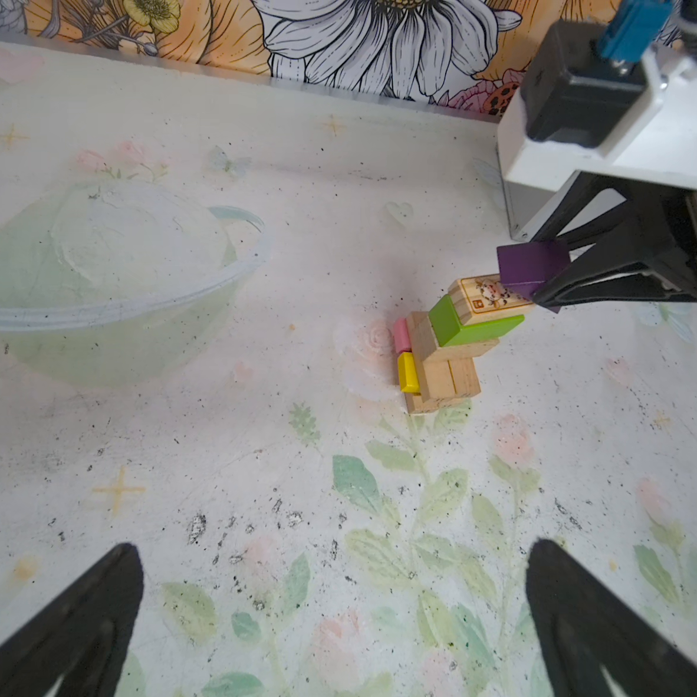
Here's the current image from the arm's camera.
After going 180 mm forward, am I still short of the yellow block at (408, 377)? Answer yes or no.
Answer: yes
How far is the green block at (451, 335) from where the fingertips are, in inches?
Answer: The gap is 8.8 in.
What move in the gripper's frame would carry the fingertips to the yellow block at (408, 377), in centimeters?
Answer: The hand-frame displacement from the fingertips to the yellow block at (408, 377) is 6.4 cm right, 9.2 cm down and 23.1 cm forward.
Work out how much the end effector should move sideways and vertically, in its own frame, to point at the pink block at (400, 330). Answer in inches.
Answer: The alignment correction needed for the pink block at (400, 330) in the tool frame is 2.4 in right and 2.6 in down.
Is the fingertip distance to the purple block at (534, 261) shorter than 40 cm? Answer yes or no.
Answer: yes
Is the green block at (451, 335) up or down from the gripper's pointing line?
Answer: To aim directly at the green block at (451, 335), the end effector must shift, in its own frame, down.
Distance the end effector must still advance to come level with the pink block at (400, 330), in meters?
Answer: Roughly 0.266 m.
